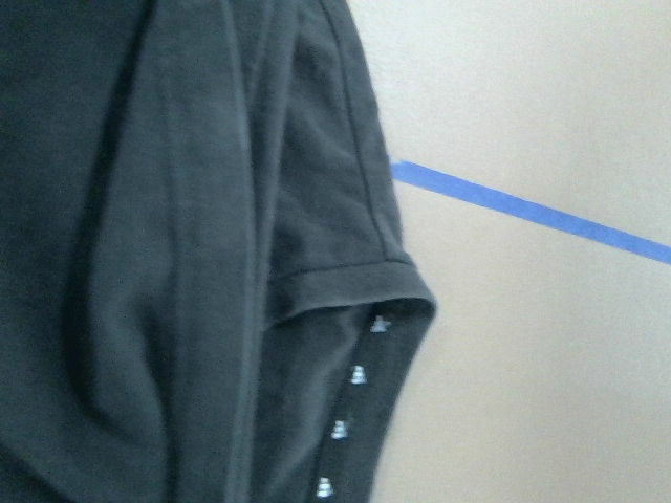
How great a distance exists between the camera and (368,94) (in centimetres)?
20.1

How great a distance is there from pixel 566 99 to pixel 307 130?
0.153m

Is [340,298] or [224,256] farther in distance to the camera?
[340,298]

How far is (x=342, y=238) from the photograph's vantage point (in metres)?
0.185

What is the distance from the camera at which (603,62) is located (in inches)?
10.76

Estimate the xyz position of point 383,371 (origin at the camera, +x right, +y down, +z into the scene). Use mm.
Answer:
(18, 46, 184)

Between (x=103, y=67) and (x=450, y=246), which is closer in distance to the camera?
(x=103, y=67)

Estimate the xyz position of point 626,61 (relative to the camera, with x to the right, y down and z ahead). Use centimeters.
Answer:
(16.9, -11.0, 28.2)

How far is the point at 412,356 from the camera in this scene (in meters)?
0.188

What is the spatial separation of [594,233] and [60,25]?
247mm

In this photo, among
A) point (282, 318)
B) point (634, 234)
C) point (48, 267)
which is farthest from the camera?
point (634, 234)

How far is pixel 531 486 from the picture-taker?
0.209 meters

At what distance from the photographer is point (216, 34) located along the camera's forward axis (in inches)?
6.59

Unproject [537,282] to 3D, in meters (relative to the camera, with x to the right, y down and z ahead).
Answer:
(0.095, 0.015, 0.229)

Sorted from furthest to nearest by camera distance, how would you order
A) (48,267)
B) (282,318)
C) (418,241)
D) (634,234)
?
(634,234), (418,241), (282,318), (48,267)

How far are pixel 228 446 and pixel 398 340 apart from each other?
0.246ft

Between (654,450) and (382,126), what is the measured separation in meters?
0.212

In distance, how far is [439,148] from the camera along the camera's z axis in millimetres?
218

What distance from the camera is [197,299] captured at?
0.481 feet

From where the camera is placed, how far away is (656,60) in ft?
0.966

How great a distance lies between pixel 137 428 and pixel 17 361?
37 mm

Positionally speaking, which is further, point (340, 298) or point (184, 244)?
point (340, 298)

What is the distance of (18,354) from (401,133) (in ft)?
0.526
